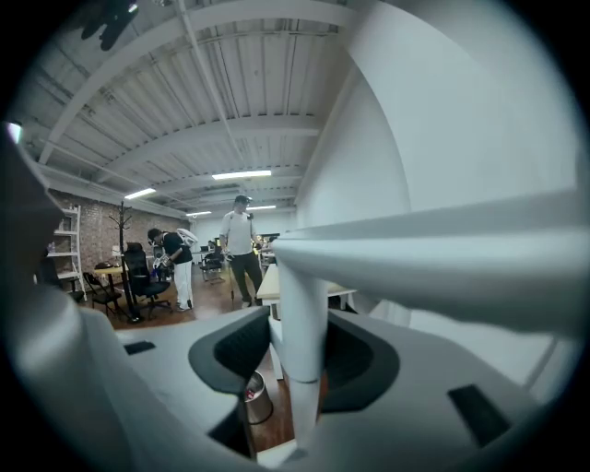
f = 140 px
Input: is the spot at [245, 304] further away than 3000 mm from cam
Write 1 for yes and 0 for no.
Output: 0
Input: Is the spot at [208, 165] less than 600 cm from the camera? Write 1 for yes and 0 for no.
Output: 1
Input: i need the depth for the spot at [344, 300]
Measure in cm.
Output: 177.9
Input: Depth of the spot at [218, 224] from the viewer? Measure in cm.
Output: 465.9
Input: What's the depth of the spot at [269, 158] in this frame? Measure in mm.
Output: 3187
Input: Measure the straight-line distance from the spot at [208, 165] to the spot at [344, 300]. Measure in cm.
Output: 415.5
